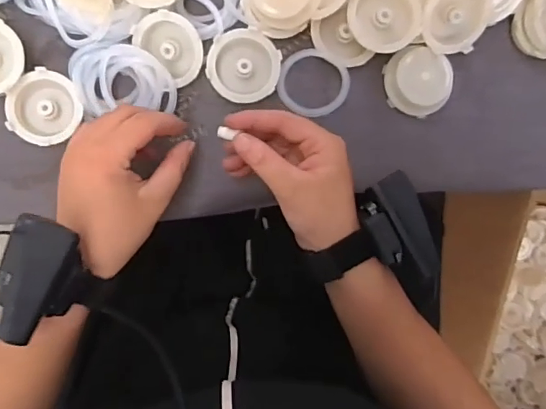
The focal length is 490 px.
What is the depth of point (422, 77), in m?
0.37
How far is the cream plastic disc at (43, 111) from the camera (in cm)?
37.5
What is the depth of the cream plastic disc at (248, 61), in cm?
37.5
